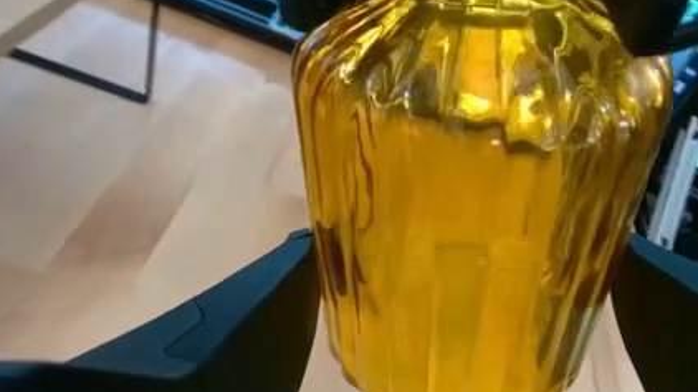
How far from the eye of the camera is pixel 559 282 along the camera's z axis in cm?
7.9

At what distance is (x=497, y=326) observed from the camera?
8.3cm

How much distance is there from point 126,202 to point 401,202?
0.344m

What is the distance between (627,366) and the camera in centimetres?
41.5

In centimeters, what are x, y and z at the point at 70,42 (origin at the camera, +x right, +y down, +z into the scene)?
(-23.3, -13.0, 47.2)

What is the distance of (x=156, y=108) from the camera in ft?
1.477

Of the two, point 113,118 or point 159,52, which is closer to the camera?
point 113,118

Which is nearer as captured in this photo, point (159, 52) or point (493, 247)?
point (493, 247)

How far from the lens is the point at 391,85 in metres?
0.069

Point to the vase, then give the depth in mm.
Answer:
(457, 172), 69 mm

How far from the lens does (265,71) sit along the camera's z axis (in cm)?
52.9

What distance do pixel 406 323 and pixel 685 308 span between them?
4.2cm

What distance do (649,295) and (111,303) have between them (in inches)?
12.25

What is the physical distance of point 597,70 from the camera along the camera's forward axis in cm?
6.7

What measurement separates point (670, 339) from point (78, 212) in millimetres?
361

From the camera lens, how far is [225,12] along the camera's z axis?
0.556 m

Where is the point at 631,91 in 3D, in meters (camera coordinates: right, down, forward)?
(0.038, -0.014, 0.068)

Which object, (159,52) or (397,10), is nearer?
(397,10)
